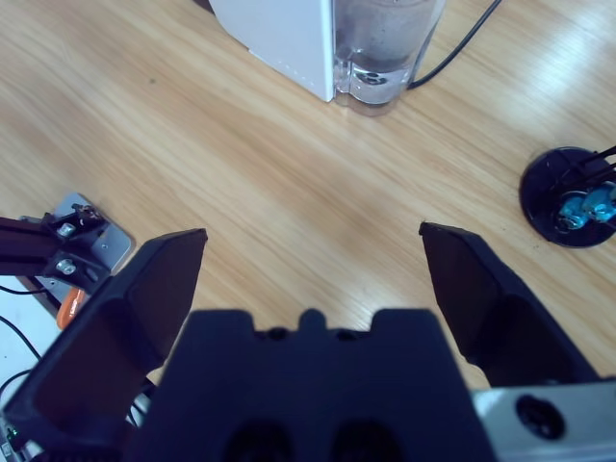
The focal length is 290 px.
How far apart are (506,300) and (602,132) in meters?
0.390

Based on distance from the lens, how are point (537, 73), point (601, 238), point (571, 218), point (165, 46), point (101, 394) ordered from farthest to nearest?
1. point (165, 46)
2. point (537, 73)
3. point (601, 238)
4. point (571, 218)
5. point (101, 394)

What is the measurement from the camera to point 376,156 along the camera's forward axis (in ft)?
1.081

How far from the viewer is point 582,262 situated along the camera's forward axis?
299 millimetres

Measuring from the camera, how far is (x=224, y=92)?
0.353 meters

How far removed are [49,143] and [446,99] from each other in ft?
1.648

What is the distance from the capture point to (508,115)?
32.2cm

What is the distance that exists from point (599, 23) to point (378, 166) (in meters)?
0.330

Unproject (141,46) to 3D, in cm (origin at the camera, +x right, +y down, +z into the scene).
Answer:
(-22.8, -26.0, 37.0)

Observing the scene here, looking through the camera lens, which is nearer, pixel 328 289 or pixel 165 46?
pixel 328 289

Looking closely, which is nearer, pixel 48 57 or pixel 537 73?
pixel 537 73

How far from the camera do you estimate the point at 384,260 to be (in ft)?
1.037

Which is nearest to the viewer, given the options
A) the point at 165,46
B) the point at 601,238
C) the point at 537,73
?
the point at 601,238

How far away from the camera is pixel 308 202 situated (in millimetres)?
330

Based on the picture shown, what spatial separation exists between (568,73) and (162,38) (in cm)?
50.2

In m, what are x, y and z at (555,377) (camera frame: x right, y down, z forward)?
(0.052, 0.029, 0.060)

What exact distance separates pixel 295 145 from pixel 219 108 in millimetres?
107

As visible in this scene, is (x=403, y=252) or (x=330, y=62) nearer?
(x=330, y=62)

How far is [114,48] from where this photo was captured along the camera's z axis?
0.374 m

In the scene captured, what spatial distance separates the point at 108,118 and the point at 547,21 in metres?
0.557

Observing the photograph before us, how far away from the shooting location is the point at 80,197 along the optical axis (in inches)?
13.47

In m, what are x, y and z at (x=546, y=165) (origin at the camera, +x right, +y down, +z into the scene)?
(0.247, -0.085, 0.303)

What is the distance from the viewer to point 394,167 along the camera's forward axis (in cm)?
32.7
